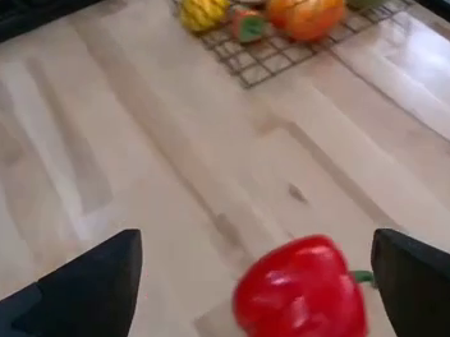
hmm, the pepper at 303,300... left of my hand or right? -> right
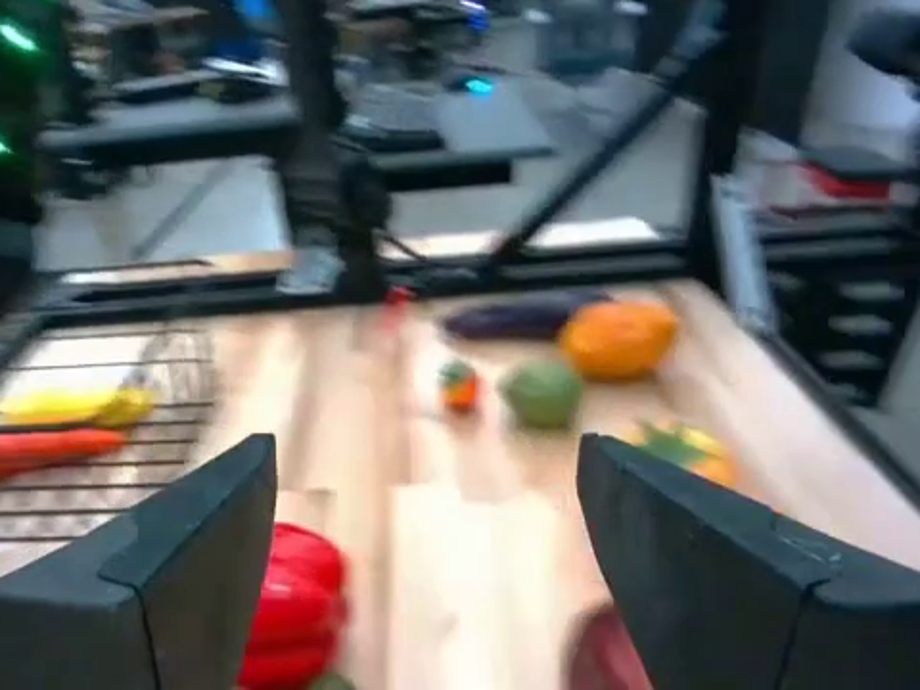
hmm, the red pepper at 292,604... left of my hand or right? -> left
